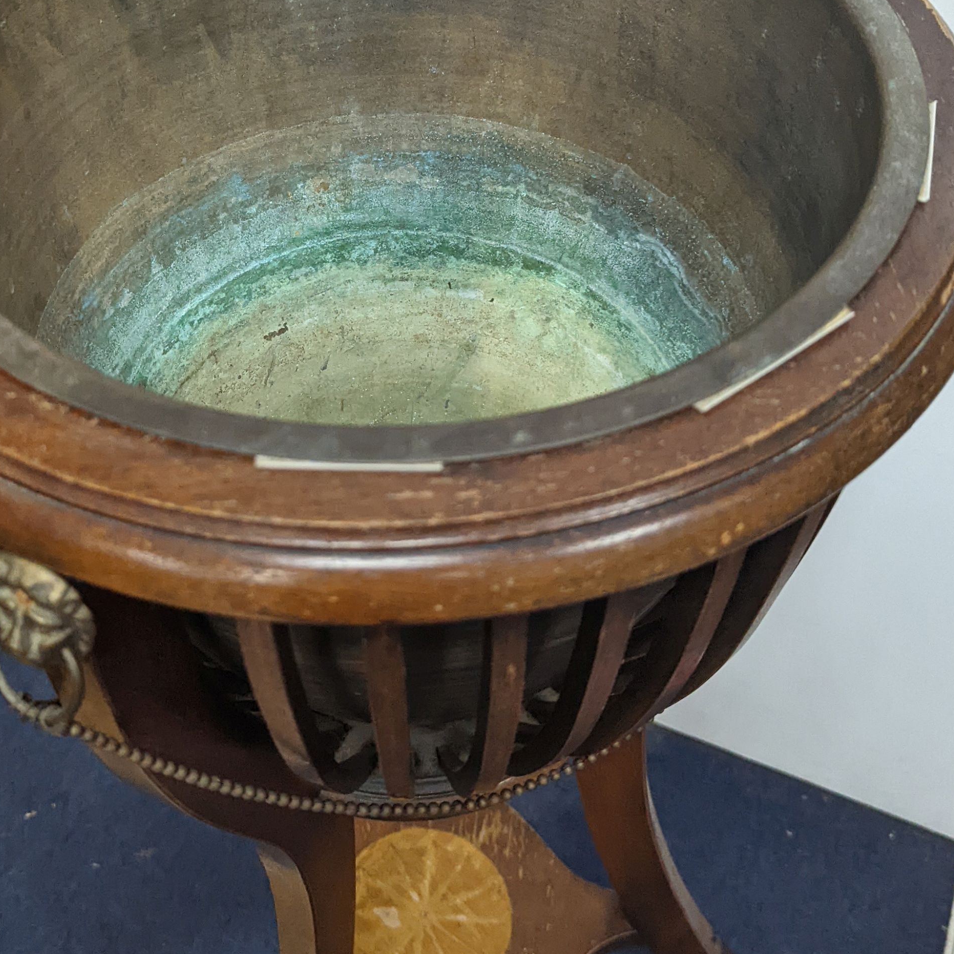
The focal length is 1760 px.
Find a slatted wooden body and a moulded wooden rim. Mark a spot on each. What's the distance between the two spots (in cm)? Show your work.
Slatted wooden body: pixel (583, 703), depth ≈ 63.6 cm
Moulded wooden rim: pixel (357, 519), depth ≈ 53.2 cm
Difference across the image ≈ 11.1 cm
Depth difference = 63.6 − 53.2 = 10.4 cm
Distance = √(difference across the image² + depth difference²) = √(11.1² + 10.4²) = 15.2 cm
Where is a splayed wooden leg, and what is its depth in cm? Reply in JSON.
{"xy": [682, 917], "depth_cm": 99.9}
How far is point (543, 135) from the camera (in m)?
0.80
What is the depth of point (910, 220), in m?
0.60
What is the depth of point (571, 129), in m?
0.80
